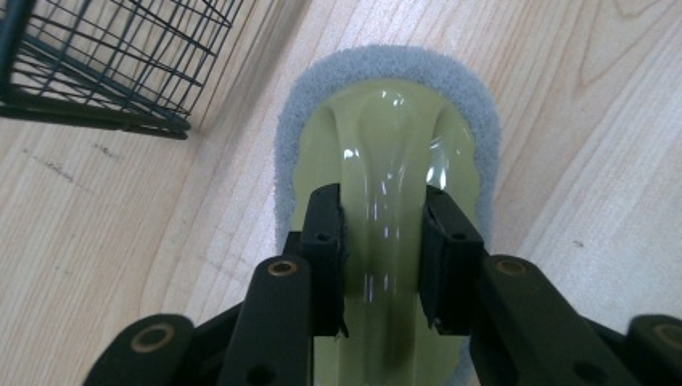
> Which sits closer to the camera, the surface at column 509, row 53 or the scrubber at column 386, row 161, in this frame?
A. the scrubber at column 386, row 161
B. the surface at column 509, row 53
A. the scrubber at column 386, row 161
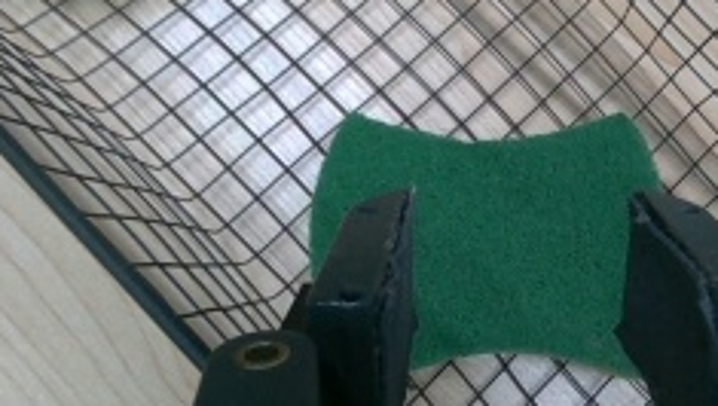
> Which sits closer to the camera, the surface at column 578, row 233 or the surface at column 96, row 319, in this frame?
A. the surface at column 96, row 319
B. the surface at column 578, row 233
B. the surface at column 578, row 233
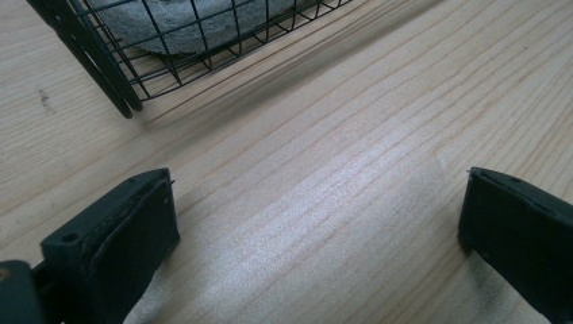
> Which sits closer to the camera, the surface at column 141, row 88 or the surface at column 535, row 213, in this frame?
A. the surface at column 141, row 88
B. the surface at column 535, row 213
B. the surface at column 535, row 213
